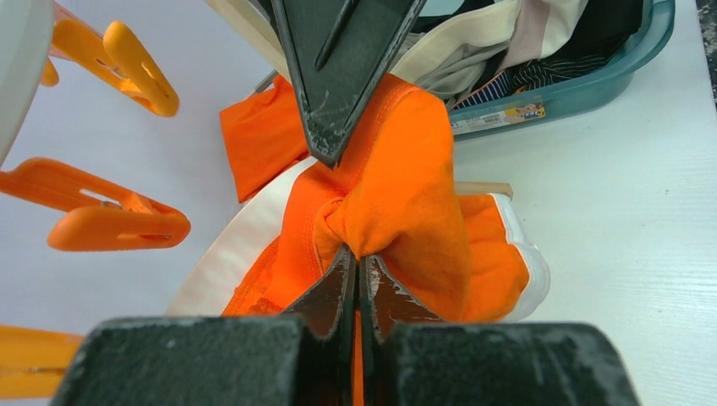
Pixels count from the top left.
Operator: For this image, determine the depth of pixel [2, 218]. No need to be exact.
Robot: Roughly 0.45 m
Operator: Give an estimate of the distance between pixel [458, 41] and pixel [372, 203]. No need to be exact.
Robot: Roughly 0.37 m
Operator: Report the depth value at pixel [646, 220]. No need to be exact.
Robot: Roughly 0.35 m
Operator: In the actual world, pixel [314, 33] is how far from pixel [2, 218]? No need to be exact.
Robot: Roughly 0.54 m
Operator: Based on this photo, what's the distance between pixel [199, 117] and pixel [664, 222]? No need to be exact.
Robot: Roughly 0.69 m
